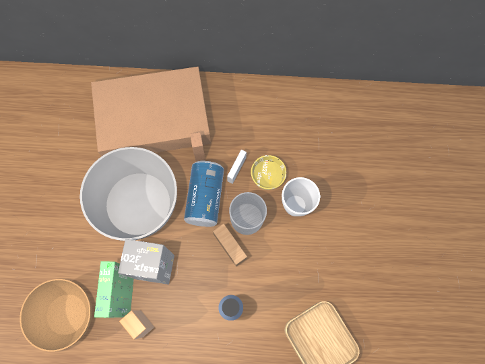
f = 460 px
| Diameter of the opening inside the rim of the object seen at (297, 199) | 67 millimeters |
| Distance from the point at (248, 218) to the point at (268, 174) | 105 millimeters |
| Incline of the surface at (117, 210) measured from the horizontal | 0° |
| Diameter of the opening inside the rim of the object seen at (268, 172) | 69 millimeters |
